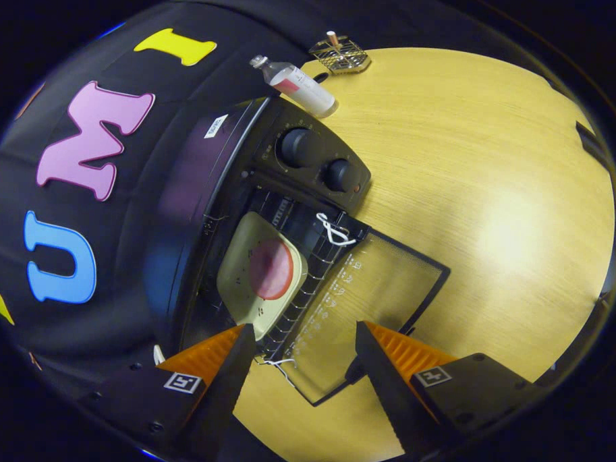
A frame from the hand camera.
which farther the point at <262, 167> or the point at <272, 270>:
the point at <272, 270>
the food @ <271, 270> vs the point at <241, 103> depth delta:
8.5 cm
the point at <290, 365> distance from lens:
29.2 cm
